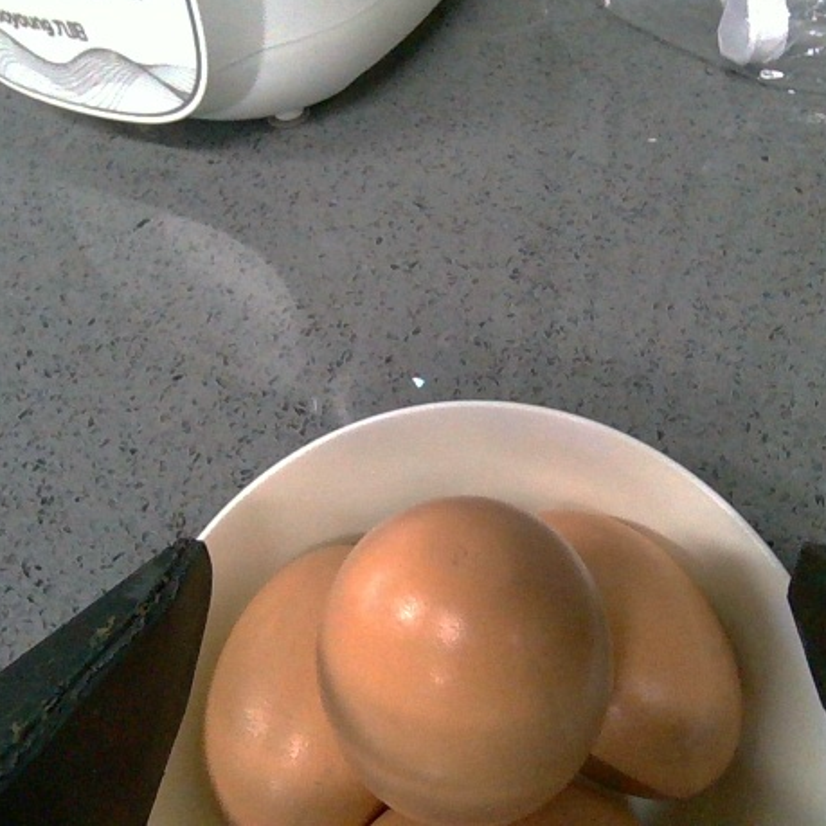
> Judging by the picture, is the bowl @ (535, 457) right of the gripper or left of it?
Right
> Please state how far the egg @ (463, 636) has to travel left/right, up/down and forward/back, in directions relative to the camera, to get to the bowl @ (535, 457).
Right: 0.018 m; up: 0.017 m; forward: 0.060 m
